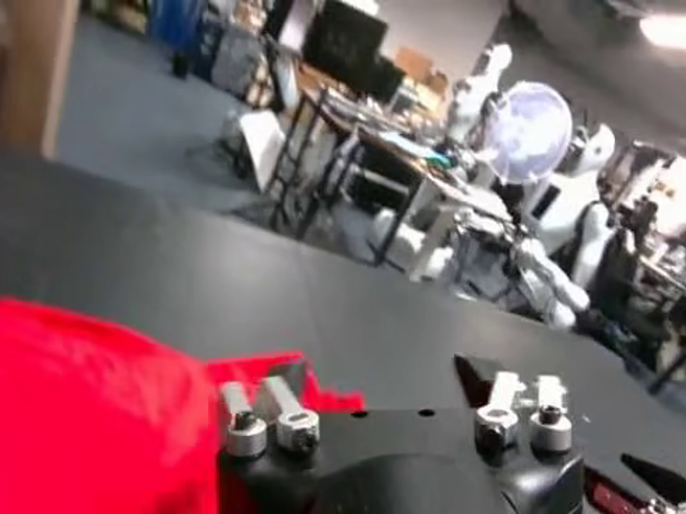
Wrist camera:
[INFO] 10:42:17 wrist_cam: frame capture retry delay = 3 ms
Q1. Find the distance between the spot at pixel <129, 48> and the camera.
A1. 5.37 m

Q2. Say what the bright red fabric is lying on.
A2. The dark table

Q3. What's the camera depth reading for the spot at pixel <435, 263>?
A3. 3.02 m

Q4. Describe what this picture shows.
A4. A black gripper is at a dark table beside a bright red piece of fabric, with a cluttered workshop and white robots blurred in the background.

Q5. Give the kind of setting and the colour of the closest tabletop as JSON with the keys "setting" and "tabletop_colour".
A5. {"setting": "robotics workshop or lab", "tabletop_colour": "dark grey"}

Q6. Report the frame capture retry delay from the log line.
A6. 3 ms

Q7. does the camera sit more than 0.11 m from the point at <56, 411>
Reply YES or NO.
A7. YES

